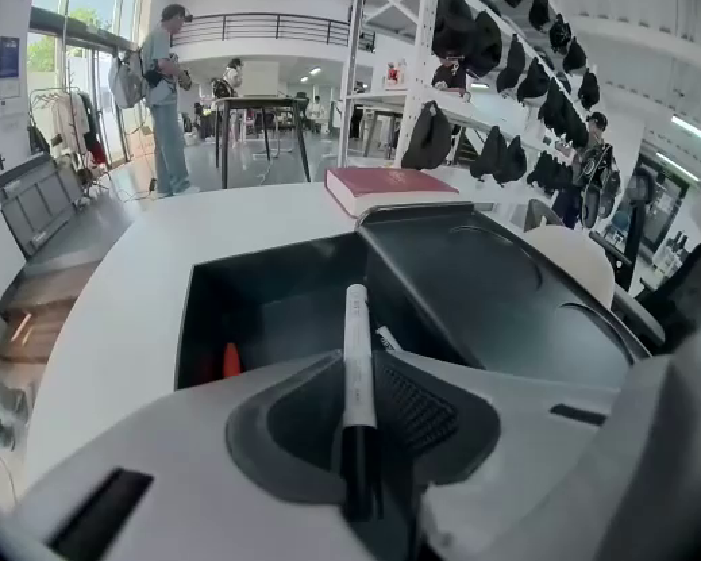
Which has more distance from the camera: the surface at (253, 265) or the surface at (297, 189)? The more distant is the surface at (297, 189).
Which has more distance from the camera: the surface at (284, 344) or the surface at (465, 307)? The more distant is the surface at (284, 344).
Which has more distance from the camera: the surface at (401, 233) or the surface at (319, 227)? The more distant is the surface at (319, 227).
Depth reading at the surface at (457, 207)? Looks like 0.176 metres.
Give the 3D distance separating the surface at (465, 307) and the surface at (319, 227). The distance is about 0.220 metres.
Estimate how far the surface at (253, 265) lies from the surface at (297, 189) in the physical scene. I'd say 0.283 metres.
